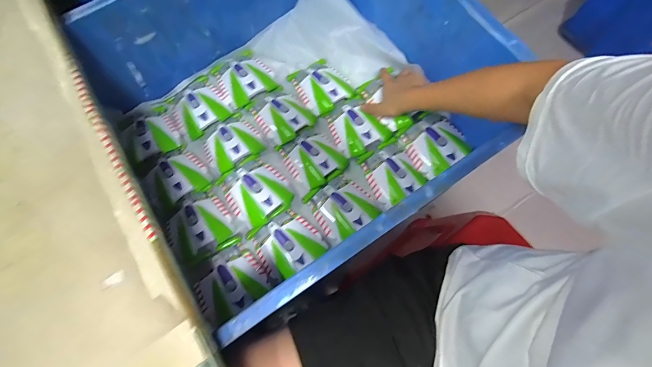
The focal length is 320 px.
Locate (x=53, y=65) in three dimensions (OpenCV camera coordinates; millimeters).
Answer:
(-305, -132, 353)

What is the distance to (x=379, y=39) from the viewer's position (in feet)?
2.011

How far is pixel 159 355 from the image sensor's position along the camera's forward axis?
26.4cm

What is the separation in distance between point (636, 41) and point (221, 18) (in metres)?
1.336

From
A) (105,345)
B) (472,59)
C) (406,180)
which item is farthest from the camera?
(406,180)

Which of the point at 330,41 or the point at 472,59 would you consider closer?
the point at 472,59

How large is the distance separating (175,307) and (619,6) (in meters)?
1.472

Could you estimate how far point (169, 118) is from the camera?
0.610m

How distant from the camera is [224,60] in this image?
63.6 centimetres

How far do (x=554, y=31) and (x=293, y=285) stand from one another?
5.130 feet

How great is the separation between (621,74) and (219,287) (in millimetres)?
515

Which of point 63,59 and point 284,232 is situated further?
point 284,232

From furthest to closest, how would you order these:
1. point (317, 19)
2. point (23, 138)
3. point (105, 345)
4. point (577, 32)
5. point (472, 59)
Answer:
point (577, 32) > point (317, 19) > point (472, 59) > point (23, 138) > point (105, 345)

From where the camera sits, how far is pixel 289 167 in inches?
22.65

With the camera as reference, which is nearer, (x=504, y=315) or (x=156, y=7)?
(x=504, y=315)

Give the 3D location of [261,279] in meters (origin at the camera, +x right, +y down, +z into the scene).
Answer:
(-0.106, 0.157, 0.517)

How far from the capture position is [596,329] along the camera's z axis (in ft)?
0.570

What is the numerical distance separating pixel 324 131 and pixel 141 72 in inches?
15.37

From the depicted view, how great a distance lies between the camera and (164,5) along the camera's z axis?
2.218ft

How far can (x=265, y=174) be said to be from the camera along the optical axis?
1.851 ft

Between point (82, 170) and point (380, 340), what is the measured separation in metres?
0.381

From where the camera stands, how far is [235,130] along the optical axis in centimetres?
58.6

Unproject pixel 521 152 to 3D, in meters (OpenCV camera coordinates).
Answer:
(0.174, -0.028, 0.281)
